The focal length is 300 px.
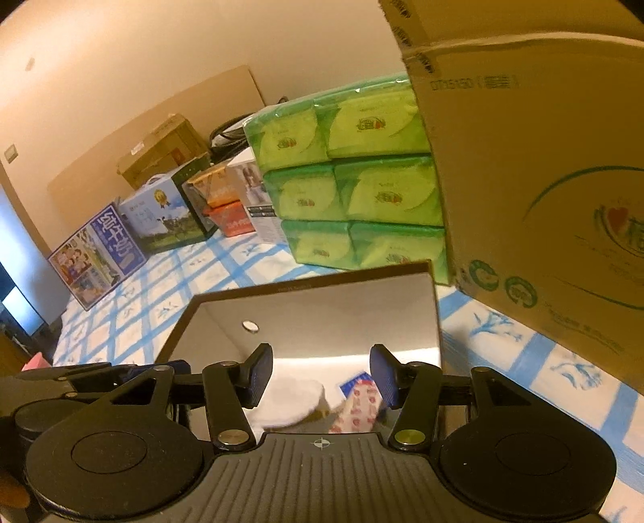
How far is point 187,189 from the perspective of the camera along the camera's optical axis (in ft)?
2.228

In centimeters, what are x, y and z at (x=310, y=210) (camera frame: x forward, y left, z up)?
(41.7, 1.7, 9.3)

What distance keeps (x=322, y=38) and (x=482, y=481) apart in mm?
1293

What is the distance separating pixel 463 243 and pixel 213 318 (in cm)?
28.1

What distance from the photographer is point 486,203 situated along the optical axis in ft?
0.743

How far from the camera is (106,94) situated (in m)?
1.071

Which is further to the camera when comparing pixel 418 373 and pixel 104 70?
pixel 104 70

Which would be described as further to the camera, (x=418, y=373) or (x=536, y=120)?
(x=536, y=120)

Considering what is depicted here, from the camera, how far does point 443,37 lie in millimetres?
151

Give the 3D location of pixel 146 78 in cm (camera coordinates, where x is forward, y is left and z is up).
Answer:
(115.9, 95.0, 107.3)

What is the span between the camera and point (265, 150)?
392 millimetres

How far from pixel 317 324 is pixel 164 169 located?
1259 mm

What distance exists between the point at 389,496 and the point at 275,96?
5.672ft

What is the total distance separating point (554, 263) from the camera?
0.628 ft

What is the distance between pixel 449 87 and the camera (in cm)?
18.1

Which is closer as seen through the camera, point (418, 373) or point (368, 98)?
point (418, 373)

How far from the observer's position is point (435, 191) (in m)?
0.288
